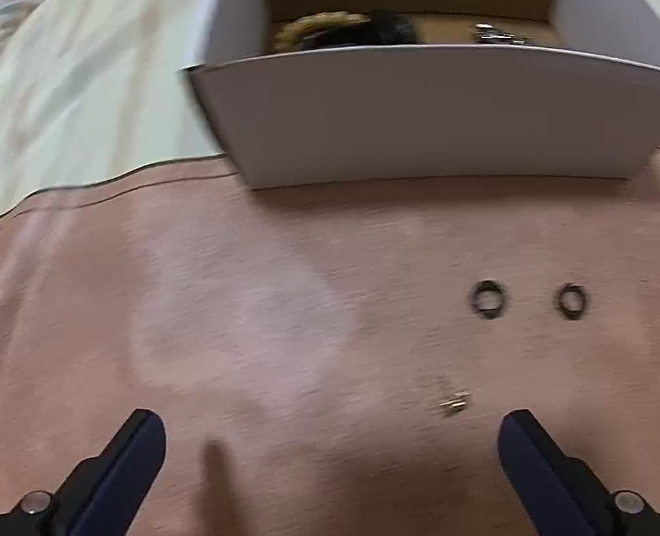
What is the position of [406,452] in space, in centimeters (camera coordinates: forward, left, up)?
(13.2, -2.6, -6.2)

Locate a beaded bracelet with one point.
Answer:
[320, 24]

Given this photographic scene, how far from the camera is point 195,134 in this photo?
0.188 m

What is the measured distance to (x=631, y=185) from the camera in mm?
162

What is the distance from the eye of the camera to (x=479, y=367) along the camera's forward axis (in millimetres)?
141

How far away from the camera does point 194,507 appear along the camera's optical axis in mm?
129

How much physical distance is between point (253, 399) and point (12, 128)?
23.4 centimetres

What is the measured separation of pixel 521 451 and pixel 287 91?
0.120 m

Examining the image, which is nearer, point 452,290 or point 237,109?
point 237,109

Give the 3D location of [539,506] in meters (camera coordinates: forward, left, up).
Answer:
(0.079, -0.049, -0.055)

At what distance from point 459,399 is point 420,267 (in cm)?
5.0

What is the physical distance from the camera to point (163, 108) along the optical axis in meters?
0.197

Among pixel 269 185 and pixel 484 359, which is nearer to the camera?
pixel 484 359

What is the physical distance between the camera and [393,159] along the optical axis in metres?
0.156

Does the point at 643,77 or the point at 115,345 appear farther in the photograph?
the point at 115,345

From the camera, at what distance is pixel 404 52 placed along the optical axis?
105 millimetres

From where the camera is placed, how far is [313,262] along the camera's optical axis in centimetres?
16.0

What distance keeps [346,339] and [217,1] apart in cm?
13.0

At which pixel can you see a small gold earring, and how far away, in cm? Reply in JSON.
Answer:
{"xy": [455, 405], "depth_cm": 13.6}
